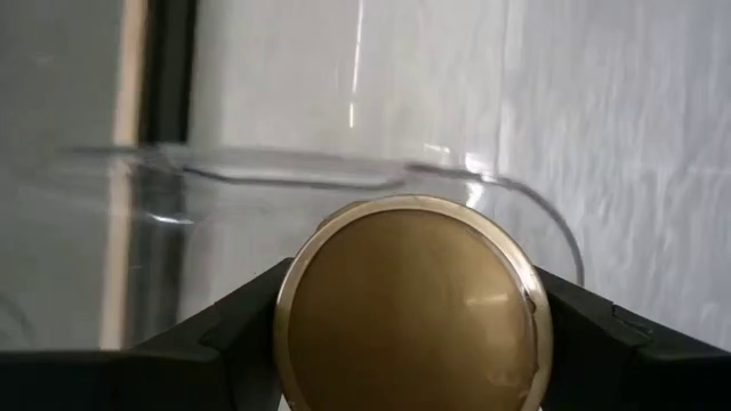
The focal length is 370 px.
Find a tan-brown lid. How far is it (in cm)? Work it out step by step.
Position in the image: (412, 317)
Edges: (278, 303), (546, 303)
Span in pixels = 546 - 278 = 268 px
Actual span ~ 5.6 cm
Depth = focal length * actual span / span in pixels = 370 * 5.6 / 268 = 7.7 cm
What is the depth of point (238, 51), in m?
0.20
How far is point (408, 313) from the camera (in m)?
0.08
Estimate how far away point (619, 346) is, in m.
0.06
